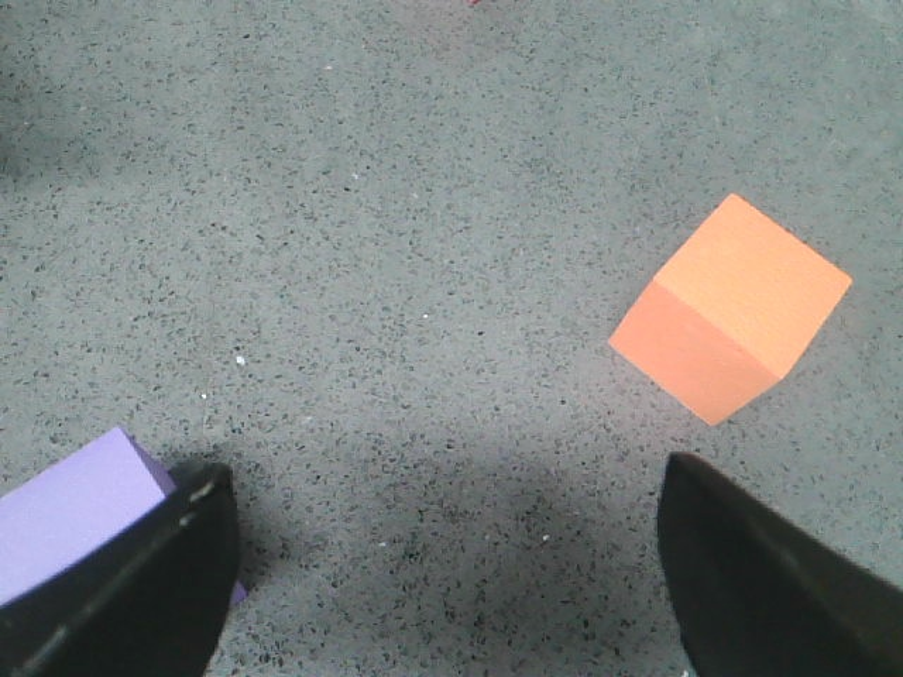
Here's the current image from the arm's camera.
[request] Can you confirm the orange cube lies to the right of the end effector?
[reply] Yes.
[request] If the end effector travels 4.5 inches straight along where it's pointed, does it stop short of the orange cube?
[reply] Yes.
